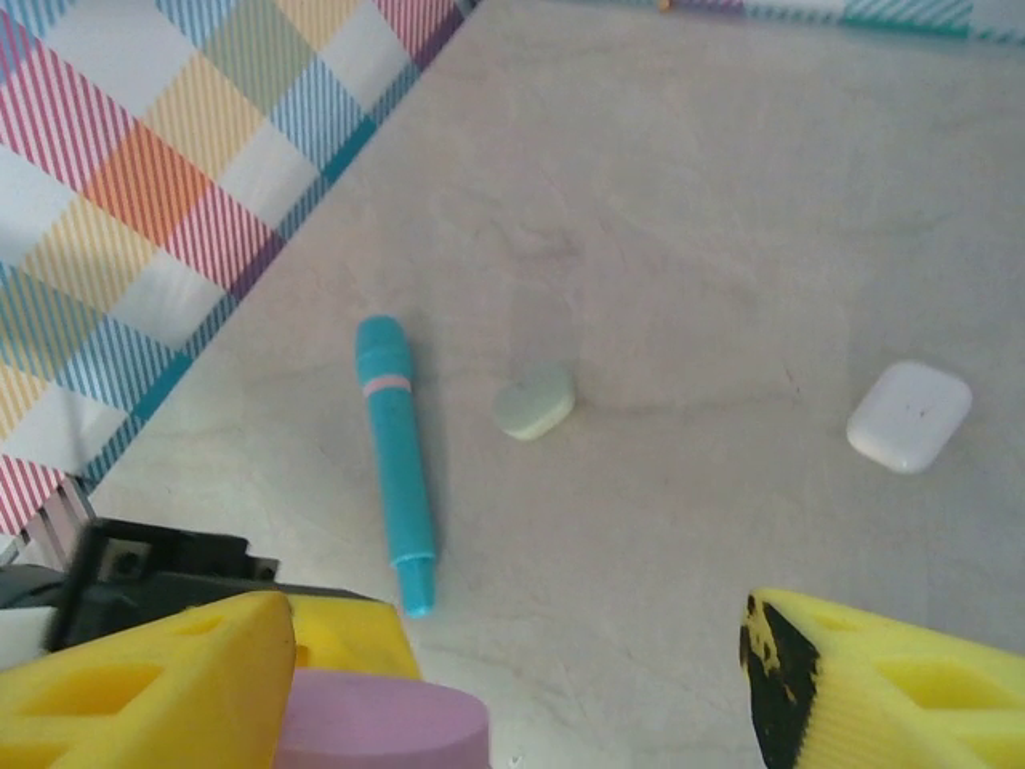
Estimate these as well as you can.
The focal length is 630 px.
Would you mind estimating how wide the mint case at (534, 401) is?
Answer: 4.0 cm, roughly.
Compare the mint case at (534, 401) with the teal pen and say which is bigger.
Answer: The teal pen, I'd say.
How wide does the hand have to open to take the teal pen?
Answer: 3.3 cm
Distance, the mint case at (534, 401) to the desk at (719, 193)?
Answer: Estimated: 20.8 cm.
Estimate the real-world distance between the white case at (907, 417) and the teal pen at (396, 455).
Answer: Just about 32.0 cm.
the mint case at (534, 401) or the white case at (907, 417) nearer to camera
Answer: It's the white case.
